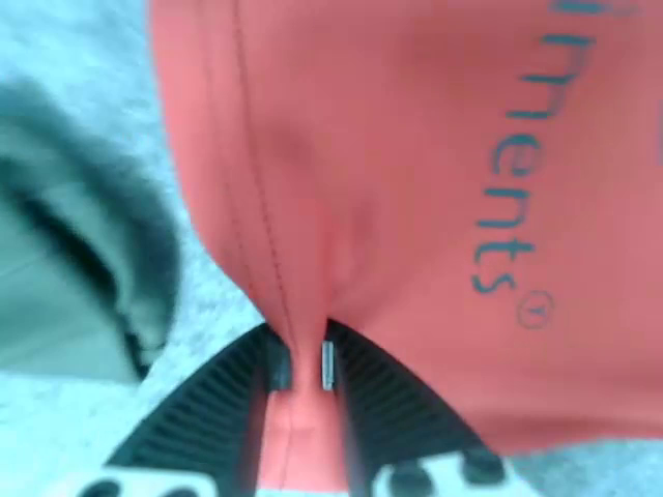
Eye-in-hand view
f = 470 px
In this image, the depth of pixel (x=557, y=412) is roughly 0.15 meters.
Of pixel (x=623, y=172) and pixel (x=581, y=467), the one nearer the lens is pixel (x=623, y=172).
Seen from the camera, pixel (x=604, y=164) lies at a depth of 0.11 meters.
